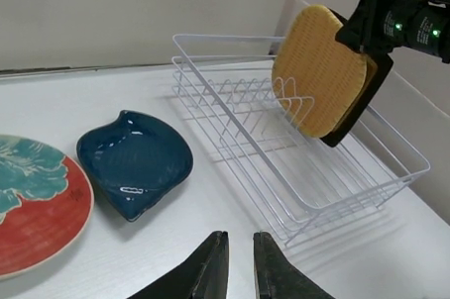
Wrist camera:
With respect to the fingers, the floral plate at 15,200 is located on the left.
The approach-axis offset between the TCP and the floral plate at 15,200 is 8.0 inches.
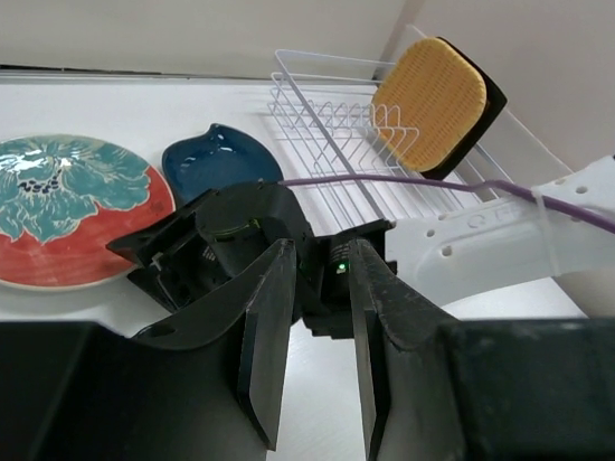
With respect to the fingers, the floral plate at 57,195 is located on the left.
The approach-axis offset between the TCP and the floral plate at 57,195 is 8.7 inches.
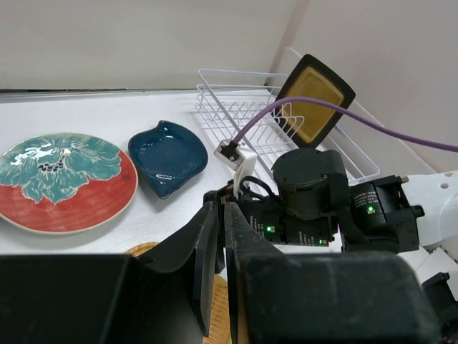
With respect to the fingers, the floral plate at 66,182 is located on the left.
The approach-axis offset between the TCP and the floral plate at 66,182 is 8.0 inches.
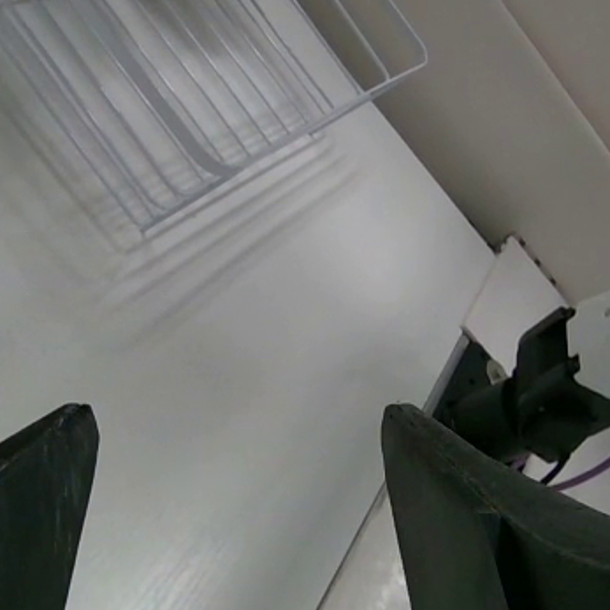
With respect to the fingers, the rack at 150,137 is located on the left.
The approach-axis offset between the TCP and the rack is 13.9 inches.
